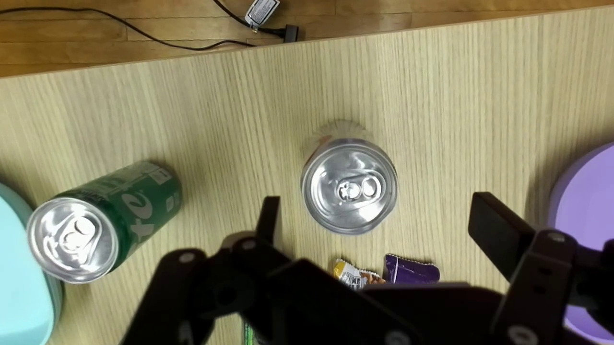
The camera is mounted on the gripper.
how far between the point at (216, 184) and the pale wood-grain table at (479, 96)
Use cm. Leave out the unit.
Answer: 22.9
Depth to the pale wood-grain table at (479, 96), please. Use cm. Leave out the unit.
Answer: 28.2
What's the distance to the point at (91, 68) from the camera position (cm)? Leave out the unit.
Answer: 28.0
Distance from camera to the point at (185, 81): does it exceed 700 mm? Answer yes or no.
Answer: no
